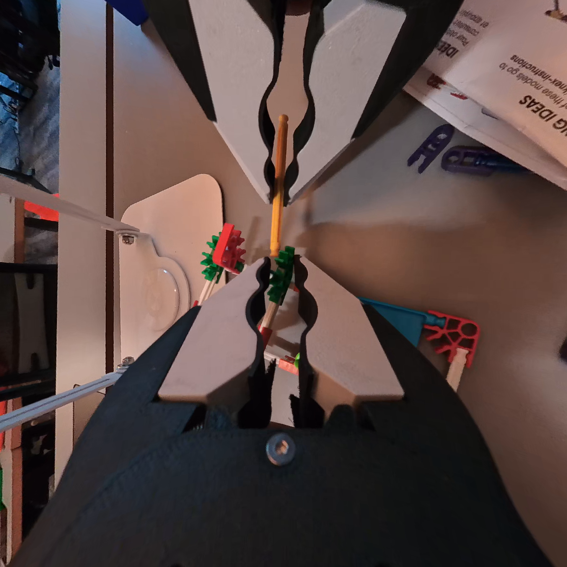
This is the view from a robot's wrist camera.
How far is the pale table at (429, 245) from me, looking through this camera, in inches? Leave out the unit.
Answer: 5.2
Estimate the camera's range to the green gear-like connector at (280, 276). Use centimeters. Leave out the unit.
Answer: 14.1
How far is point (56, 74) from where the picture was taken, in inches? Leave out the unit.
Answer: 102.3
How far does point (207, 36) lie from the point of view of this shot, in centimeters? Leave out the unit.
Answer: 7.5
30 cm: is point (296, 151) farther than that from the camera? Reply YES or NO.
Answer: NO
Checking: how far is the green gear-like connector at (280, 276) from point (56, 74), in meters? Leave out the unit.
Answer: 4.163
